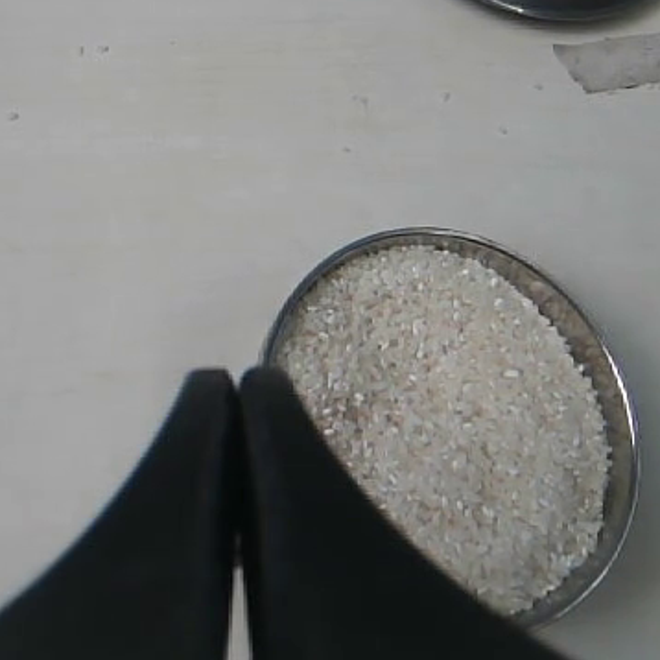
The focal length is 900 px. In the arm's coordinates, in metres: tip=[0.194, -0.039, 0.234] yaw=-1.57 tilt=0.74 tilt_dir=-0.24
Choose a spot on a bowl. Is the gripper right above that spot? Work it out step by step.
Bowl: pixel (454, 417)
Going straight down, the gripper lands at: (87, 501)
Offset right in the picture ≈ 0.128 m
Offset up in the picture ≈ 0.029 m
Picture right, in the arm's axes = (cos(yaw), sin(yaw)) = (cos(-1.57), sin(-1.57)) = (0.001, -1.000)
Picture up, in the arm's axes = (-sin(yaw), cos(yaw)) = (1.000, 0.001)
Move = offset right × picture right + offset up × picture up = 0.128 × (0.001, -1.000) + 0.029 × (1.000, 0.001) = (0.029, -0.128) m
Goal = tip + move = (0.194, -0.039) + (0.029, -0.128) = (0.223, -0.167) m
Distance to move = √(0.029² + (-0.128)²) = 0.131 m
Lined up (within 0.02 m)? 0.131 ≥ 0.02, so no
